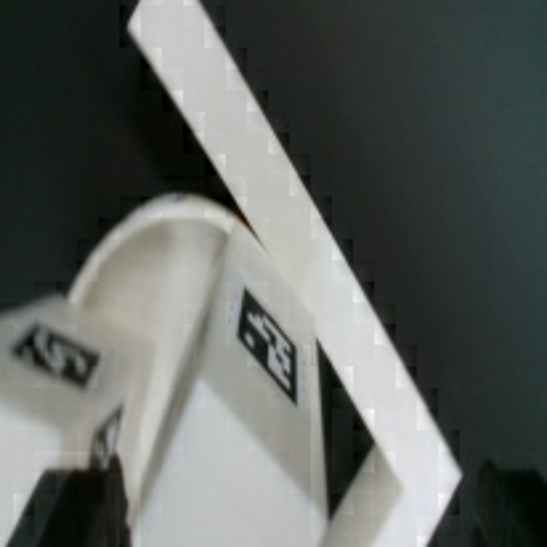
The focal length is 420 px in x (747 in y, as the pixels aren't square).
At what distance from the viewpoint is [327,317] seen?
0.165m

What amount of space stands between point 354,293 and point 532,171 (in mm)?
109

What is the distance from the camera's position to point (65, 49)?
16.7cm

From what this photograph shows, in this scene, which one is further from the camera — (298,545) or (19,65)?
(19,65)

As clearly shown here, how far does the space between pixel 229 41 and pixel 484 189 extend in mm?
128

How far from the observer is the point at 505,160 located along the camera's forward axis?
204 mm

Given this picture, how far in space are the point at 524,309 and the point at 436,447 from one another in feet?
0.241

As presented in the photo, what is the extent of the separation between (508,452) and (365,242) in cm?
10.4

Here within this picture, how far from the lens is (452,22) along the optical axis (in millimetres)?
193

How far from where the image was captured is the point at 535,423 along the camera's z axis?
0.728ft

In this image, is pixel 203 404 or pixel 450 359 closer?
pixel 203 404

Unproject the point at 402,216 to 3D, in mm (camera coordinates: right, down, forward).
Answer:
(61, -15, 198)

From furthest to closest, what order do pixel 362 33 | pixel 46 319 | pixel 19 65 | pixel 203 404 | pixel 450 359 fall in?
1. pixel 450 359
2. pixel 362 33
3. pixel 19 65
4. pixel 46 319
5. pixel 203 404

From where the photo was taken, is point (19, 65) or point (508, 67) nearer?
point (19, 65)

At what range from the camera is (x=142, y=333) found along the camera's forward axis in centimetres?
17.2

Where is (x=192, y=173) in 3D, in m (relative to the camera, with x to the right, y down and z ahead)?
(-0.035, -0.024, 0.181)

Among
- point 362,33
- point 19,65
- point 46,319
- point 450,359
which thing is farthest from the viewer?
point 450,359

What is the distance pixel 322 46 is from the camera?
184 mm

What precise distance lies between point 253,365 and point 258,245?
5.1 cm

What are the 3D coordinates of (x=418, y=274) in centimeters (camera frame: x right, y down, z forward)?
(7.0, 0.0, 20.3)

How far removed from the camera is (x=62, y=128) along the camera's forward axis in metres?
0.170

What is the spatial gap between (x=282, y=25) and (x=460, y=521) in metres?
0.168

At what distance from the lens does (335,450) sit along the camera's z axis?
204 millimetres
